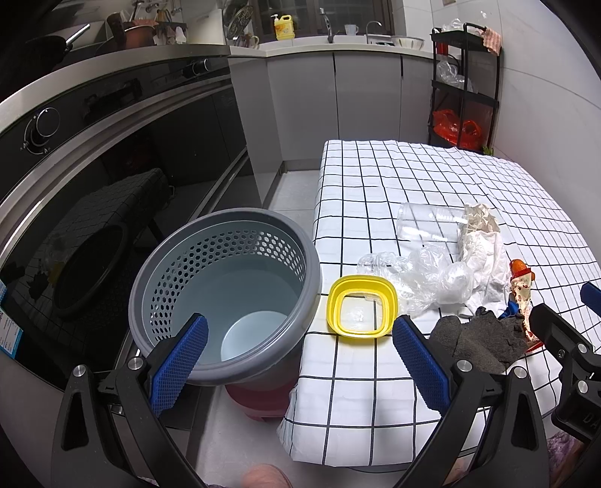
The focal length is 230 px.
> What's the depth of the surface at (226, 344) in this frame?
~42.6 cm
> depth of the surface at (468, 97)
~58.4 cm
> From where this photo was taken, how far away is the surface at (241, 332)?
~45.7 cm
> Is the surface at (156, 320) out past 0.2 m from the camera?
yes
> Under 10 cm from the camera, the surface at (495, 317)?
no
